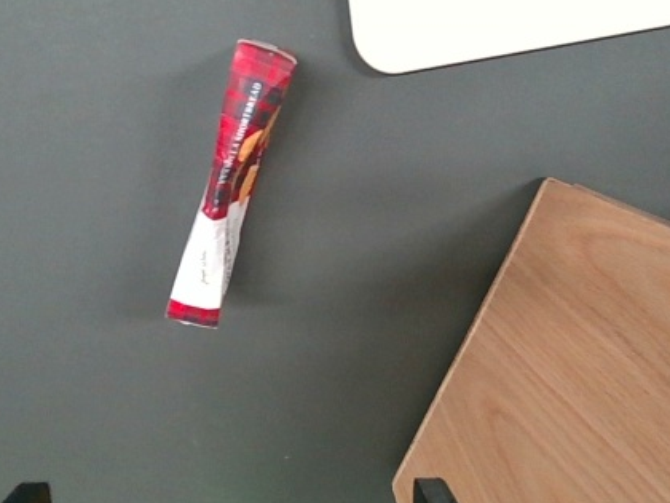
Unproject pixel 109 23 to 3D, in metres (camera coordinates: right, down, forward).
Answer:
(-0.179, -0.181, 0.484)

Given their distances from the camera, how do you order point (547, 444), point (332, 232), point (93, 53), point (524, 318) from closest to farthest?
point (547, 444)
point (93, 53)
point (524, 318)
point (332, 232)

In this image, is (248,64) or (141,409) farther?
(141,409)

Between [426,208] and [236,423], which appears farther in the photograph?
[236,423]

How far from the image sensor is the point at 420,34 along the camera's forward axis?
51.4 cm

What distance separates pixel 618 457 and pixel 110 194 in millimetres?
431

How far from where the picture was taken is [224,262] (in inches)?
18.07

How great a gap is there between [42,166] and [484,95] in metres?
0.380

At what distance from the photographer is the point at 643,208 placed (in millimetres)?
598

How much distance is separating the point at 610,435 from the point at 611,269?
117 mm

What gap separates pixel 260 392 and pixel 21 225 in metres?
0.274

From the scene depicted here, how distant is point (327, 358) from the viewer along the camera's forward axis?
0.606 m

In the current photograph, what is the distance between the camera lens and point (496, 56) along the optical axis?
1.752 feet

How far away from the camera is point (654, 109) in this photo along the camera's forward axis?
1.863ft

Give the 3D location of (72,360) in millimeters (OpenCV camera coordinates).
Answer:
(-254, 105, 571)

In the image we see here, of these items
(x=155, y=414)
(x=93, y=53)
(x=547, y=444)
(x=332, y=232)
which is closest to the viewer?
(x=547, y=444)

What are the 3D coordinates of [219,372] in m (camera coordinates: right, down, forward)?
(-0.114, 0.119, 0.595)

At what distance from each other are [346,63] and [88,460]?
0.465 metres

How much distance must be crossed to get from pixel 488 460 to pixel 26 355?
1.412 feet

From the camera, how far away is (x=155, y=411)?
0.600 m

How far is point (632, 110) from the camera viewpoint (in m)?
0.565

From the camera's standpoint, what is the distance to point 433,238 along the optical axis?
0.579 meters

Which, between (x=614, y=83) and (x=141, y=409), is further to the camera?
(x=141, y=409)
